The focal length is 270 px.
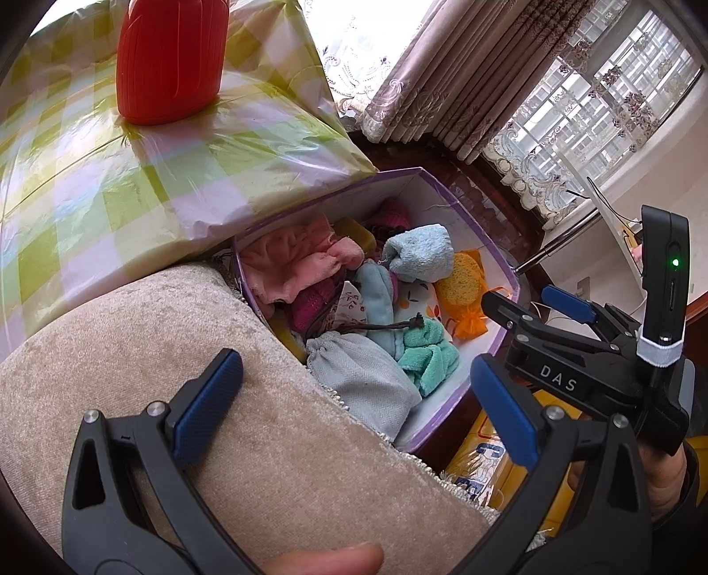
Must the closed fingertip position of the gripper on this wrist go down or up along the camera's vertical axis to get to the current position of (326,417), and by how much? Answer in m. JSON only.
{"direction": "down", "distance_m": 0.024}

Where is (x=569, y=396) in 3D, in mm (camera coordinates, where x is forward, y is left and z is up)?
(92, -102, -57)

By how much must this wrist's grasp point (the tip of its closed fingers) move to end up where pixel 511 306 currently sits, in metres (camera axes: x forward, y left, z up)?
(0.027, -0.101, 0.015)

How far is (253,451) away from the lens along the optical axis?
0.08 m

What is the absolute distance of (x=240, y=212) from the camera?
0.640 ft

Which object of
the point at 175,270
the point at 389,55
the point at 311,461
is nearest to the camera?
the point at 311,461

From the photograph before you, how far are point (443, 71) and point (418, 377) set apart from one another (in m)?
1.28

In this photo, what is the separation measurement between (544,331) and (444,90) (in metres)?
1.42

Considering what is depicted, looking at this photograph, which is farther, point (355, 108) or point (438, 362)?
point (355, 108)

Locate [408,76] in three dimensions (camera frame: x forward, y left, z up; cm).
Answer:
(91.9, -21.4, 85.1)

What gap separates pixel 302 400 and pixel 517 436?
84mm

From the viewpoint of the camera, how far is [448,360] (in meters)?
0.28

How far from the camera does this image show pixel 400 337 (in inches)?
11.38

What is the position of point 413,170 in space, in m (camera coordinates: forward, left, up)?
(0.365, -0.080, 0.152)

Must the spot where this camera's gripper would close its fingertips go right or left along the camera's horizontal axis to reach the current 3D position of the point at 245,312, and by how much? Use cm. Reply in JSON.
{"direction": "left", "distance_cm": 6.7}

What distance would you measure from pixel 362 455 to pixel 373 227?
1.124ft

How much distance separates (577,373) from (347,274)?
0.795ft

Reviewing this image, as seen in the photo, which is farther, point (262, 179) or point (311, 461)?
point (262, 179)

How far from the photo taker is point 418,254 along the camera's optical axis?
0.30 m

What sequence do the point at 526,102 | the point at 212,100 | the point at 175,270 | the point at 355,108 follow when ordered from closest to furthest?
the point at 175,270
the point at 212,100
the point at 355,108
the point at 526,102

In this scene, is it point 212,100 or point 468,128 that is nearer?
point 212,100

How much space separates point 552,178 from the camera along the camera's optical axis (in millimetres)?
1424

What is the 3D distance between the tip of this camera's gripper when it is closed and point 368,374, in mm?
98

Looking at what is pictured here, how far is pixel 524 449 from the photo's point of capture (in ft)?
0.19

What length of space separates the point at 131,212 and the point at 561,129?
2.24 metres

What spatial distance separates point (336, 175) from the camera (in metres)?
0.26

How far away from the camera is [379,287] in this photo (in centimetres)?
30.1
